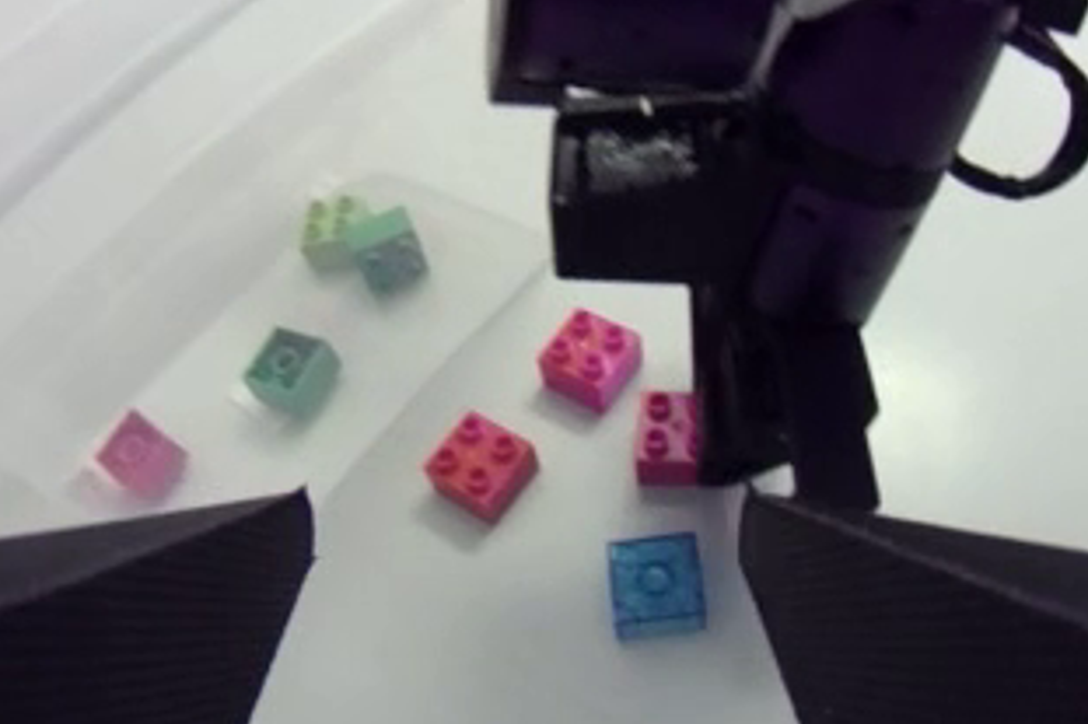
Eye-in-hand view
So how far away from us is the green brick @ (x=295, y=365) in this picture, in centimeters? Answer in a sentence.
Measured from the camera, the green brick @ (x=295, y=365) is 33.8 cm away.
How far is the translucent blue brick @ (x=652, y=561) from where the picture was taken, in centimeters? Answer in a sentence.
Looking through the camera, the translucent blue brick @ (x=652, y=561) is about 26.1 cm away.
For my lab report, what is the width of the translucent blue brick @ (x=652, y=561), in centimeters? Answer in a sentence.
The width of the translucent blue brick @ (x=652, y=561) is 3.0 cm.
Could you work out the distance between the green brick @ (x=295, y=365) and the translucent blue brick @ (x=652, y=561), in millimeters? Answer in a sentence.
The translucent blue brick @ (x=652, y=561) lies at a distance from the green brick @ (x=295, y=365) of about 175 mm.
